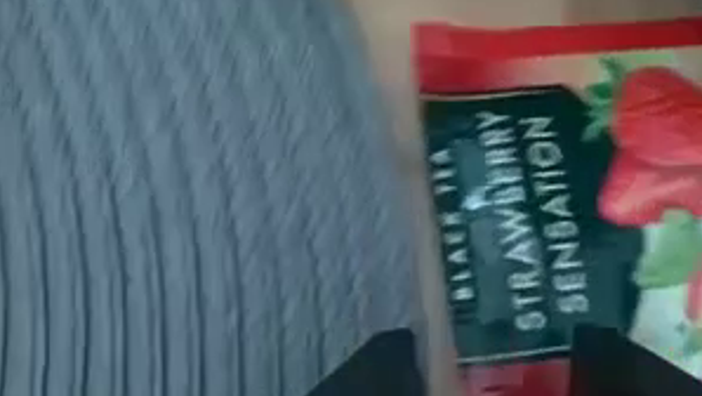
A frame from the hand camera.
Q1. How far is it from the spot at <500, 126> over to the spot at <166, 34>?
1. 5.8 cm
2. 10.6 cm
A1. 1

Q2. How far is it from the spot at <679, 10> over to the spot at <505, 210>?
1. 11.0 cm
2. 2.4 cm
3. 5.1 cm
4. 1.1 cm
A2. 3

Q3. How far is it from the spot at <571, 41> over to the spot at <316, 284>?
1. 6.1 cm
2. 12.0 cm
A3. 1

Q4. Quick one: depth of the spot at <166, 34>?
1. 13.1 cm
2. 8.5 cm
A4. 1

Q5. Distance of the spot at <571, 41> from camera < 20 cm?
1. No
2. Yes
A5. 2

